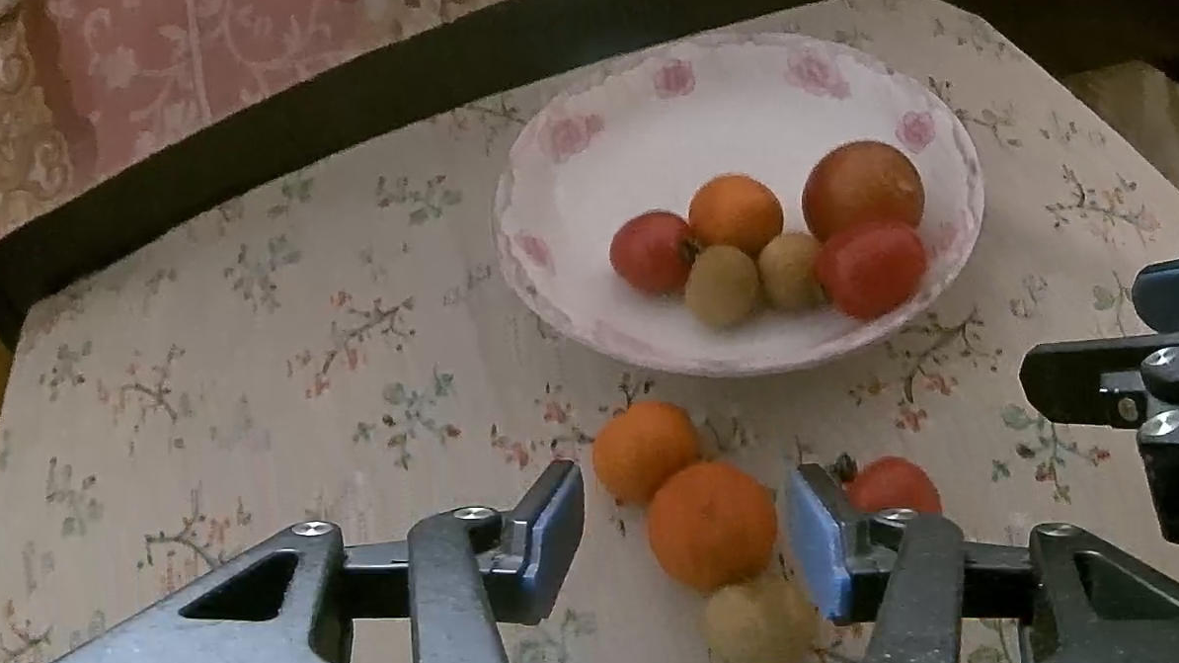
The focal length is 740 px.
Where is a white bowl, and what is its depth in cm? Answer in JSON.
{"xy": [594, 137], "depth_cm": 31.4}
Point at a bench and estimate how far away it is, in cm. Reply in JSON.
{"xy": [199, 335], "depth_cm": 28.6}
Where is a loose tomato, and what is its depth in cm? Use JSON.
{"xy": [893, 485], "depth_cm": 19.4}
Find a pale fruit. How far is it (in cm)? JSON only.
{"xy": [759, 621], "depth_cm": 17.7}
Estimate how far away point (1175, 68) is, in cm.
68.2
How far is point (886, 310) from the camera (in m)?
0.23
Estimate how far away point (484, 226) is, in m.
0.31
